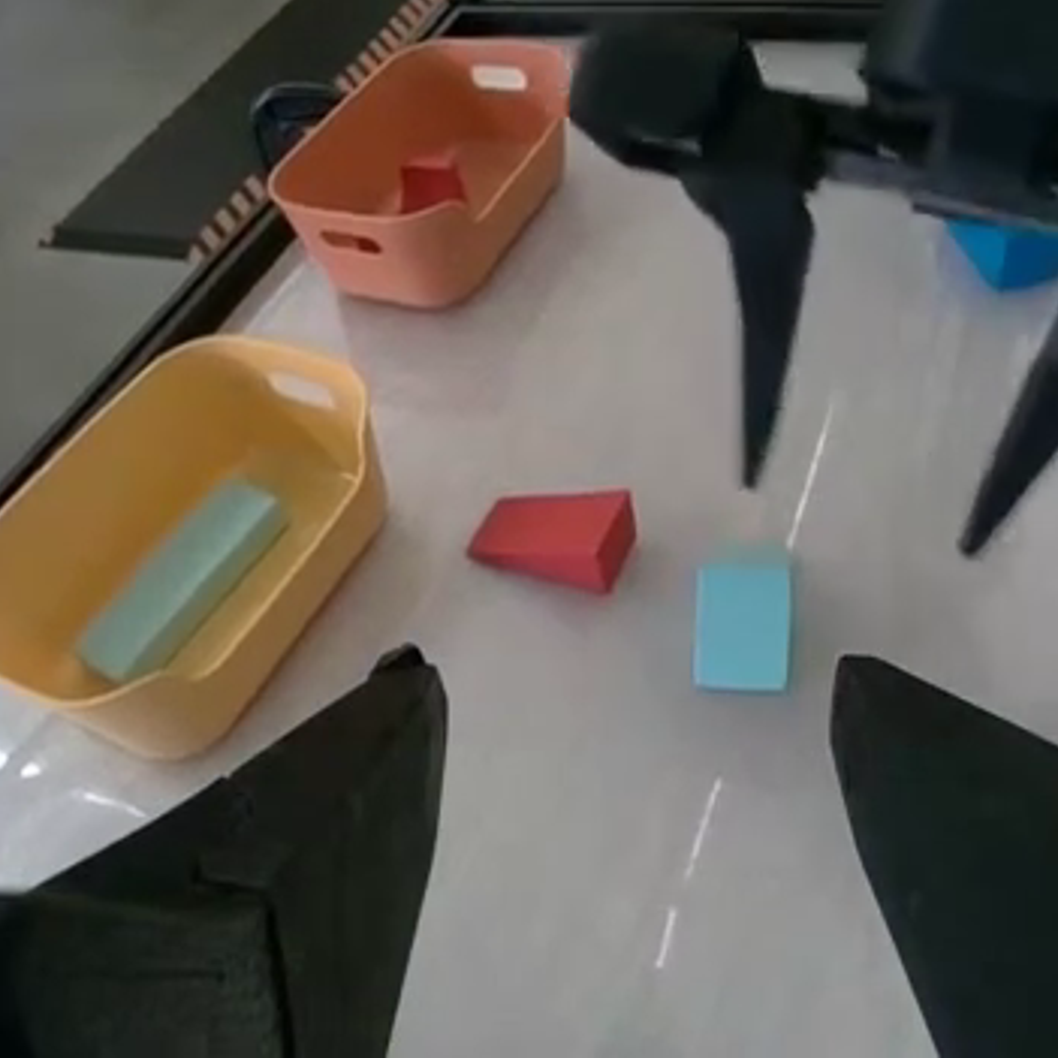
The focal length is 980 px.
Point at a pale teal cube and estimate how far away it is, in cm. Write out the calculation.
Pixel: (743, 625)
Edges: (694, 617), (794, 617)
Size in pixels = 794 - 694 = 100 px
Actual size ≈ 3.1 cm
Depth = focal length · actual size / size in pixels = 980 · 3.1 / 100 = 30.4 cm
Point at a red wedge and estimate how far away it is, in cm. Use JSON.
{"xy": [559, 538], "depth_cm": 34.5}
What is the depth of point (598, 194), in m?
0.507
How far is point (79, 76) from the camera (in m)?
2.745
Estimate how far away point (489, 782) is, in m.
0.310
